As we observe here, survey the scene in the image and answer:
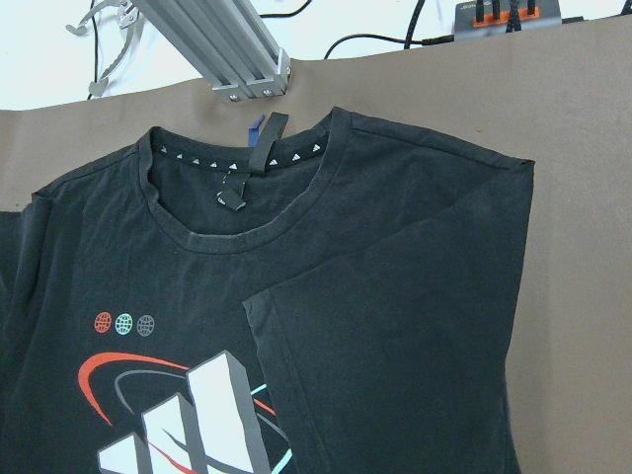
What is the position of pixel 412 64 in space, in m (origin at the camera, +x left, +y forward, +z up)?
(-0.077, 0.369, 0.138)

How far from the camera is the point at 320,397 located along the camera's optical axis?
31.5 cm

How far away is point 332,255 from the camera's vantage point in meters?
0.34

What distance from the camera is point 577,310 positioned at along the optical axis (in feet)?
0.92

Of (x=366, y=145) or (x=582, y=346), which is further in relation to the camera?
(x=366, y=145)

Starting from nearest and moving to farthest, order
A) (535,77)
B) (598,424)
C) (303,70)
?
(598,424)
(535,77)
(303,70)

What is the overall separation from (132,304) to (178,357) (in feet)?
0.22

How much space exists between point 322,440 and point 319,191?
182mm

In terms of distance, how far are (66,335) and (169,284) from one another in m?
0.11

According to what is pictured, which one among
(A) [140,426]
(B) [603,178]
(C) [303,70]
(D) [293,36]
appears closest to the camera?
(B) [603,178]

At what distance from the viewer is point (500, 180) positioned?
1.015 ft

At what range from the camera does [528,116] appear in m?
0.33

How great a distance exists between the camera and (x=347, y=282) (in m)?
0.33

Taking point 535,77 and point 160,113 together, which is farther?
point 160,113

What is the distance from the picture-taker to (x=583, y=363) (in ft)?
0.89

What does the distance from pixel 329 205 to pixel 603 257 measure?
187mm

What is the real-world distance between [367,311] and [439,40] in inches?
11.65

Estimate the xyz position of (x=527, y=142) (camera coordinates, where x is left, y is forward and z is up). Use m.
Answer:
(-0.148, 0.321, 0.065)

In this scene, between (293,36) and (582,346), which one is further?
(293,36)

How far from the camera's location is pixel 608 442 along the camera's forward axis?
0.26m

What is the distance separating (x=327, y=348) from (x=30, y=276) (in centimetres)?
29.6

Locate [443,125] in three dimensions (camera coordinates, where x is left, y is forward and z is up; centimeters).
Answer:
(-9.6, 34.6, 8.3)

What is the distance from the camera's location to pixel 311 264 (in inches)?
13.70
